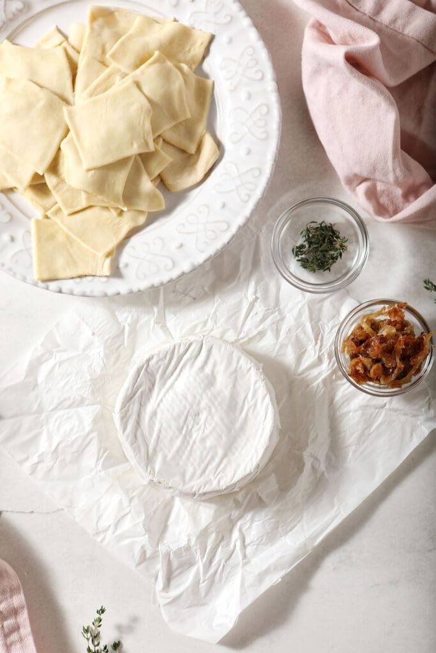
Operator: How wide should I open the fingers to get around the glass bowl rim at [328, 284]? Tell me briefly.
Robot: 0.071 meters, roughly.
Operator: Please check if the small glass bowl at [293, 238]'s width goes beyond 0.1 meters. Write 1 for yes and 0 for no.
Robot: 0
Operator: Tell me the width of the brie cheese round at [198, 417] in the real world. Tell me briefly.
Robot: Best guess: 0.121 meters.
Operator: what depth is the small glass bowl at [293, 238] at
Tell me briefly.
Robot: Approximately 0.656 meters.
